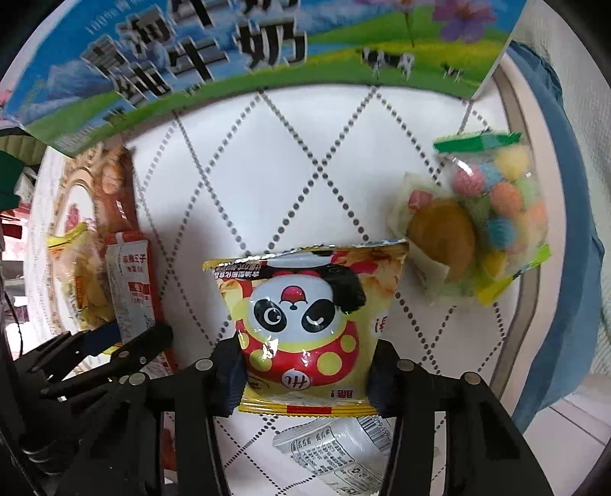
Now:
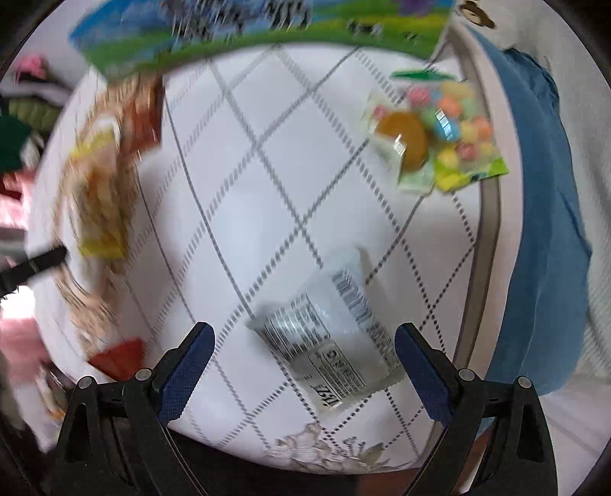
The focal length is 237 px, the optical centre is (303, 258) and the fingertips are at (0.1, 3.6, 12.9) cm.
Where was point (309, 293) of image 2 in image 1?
[334, 429]
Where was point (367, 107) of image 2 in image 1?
[399, 194]
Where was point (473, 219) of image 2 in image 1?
[508, 315]
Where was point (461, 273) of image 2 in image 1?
[486, 367]
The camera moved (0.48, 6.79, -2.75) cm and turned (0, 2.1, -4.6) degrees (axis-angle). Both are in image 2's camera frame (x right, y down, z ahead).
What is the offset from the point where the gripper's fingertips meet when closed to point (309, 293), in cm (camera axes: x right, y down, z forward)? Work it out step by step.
Match in image 1: (334, 429)
Lens distortion: too large to triangulate
Depth ≈ 13.9 cm
Right of the camera = (x - centre x) · depth / focal length = (309 - 303) · 13.9 / 237 = 0.4 cm
Down from the camera = (y - centre y) · depth / focal length = (293 - 258) · 13.9 / 237 = 2.1 cm
From the fingertips = (right, down, depth) - fingertips = (0.4, 2.1, 13.9) - (0.1, 3.6, 12.9) = (0.3, -1.5, 1.0) cm
Is that point where the fingertips would close? maybe
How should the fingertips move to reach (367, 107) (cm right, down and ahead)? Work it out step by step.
Match in image 1: (399, 194)
Lens distortion: too large to triangulate
Depth ≈ 13.8 cm
Right of the camera ≈ 4.6 cm
Down from the camera ≈ -10.7 cm
From the fingertips = (right, down, depth) - fingertips = (4.6, -10.7, 13.8) - (0.1, 3.6, 12.9) = (4.5, -14.3, 0.9) cm
Is that point where the fingertips would close? no
